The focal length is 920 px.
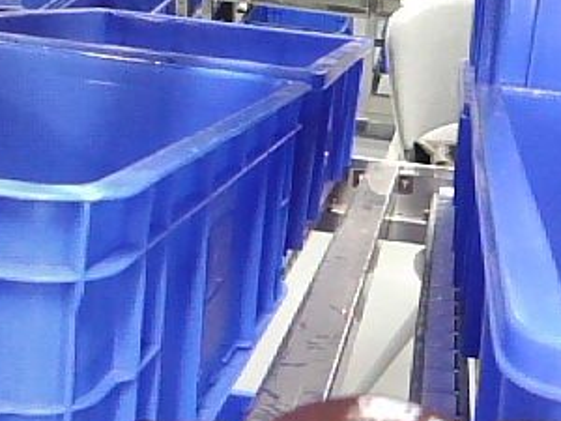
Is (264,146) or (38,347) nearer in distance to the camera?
(38,347)

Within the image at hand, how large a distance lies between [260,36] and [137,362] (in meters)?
0.734

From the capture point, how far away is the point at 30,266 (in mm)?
312

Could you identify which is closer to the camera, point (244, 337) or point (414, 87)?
point (244, 337)

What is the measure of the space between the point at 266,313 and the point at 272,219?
0.069 m

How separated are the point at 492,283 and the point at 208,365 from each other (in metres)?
0.271

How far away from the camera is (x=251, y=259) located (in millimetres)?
598

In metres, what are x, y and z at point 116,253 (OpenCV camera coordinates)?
(-0.058, 0.015, 0.334)

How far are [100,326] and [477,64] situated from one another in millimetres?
441

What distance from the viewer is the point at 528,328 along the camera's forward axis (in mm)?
231

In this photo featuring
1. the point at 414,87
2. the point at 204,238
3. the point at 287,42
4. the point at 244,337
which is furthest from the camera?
the point at 414,87

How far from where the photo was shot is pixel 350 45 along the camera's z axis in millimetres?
956

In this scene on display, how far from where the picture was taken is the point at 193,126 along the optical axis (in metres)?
0.708

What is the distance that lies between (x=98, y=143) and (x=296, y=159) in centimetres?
15.3

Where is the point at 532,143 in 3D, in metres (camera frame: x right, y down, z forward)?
(0.180, -0.049, 0.651)

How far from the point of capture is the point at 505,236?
0.300 metres

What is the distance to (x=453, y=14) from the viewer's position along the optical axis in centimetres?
165.1

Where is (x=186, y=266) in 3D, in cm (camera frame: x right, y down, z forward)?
(-4.3, 2.6, 42.9)

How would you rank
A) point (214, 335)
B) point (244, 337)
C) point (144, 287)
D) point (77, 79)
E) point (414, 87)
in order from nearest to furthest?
1. point (144, 287)
2. point (214, 335)
3. point (244, 337)
4. point (77, 79)
5. point (414, 87)

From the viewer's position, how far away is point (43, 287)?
31.6 cm

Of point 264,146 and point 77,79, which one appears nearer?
point 264,146

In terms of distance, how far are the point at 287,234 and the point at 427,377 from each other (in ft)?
0.674

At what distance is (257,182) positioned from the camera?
1.853 feet
